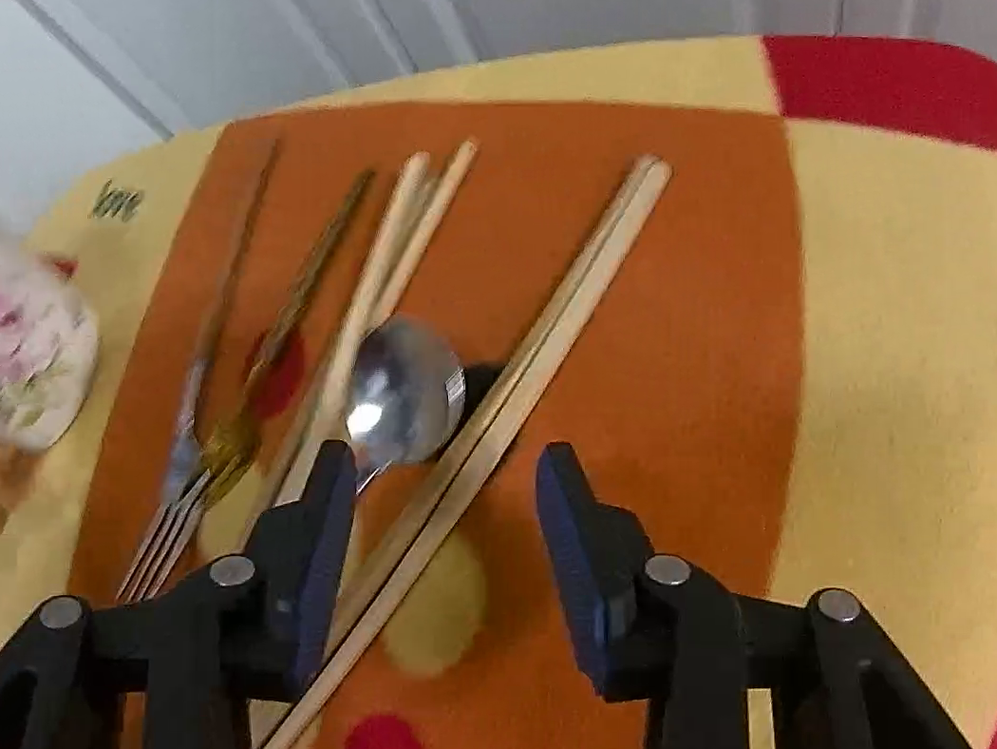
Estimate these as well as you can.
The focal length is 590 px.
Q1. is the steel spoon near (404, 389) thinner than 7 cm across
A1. Yep.

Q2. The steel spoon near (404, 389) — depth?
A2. Approx. 158 mm.

